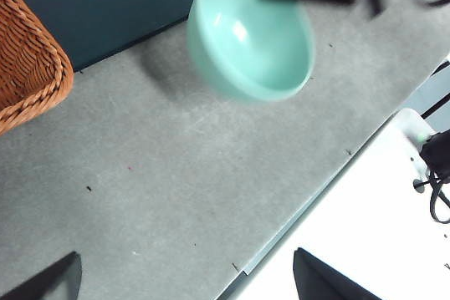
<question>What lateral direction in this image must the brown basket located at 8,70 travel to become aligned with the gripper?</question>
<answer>Right</answer>
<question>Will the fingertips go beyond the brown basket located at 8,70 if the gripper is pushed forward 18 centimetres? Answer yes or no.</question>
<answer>No</answer>
